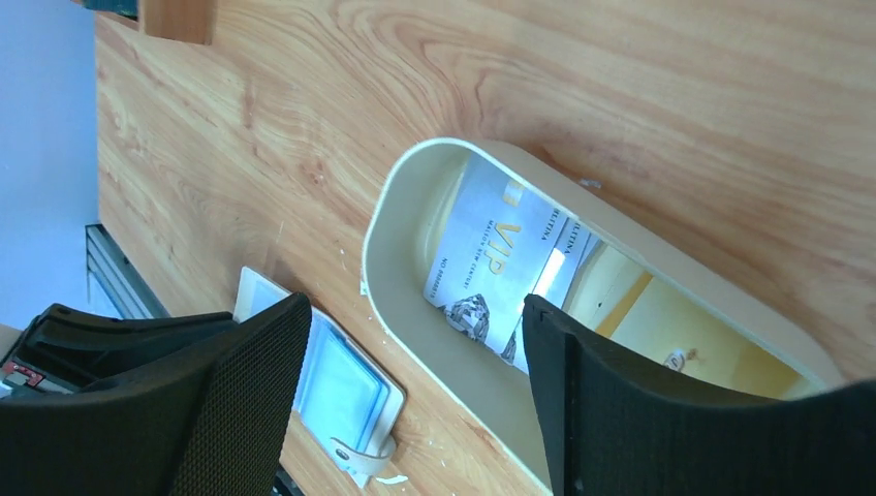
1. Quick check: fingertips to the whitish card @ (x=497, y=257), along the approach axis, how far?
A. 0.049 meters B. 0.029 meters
A.
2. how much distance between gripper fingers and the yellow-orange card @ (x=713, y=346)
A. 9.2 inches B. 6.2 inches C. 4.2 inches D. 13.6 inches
C.
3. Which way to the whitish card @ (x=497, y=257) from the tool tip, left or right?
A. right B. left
A.
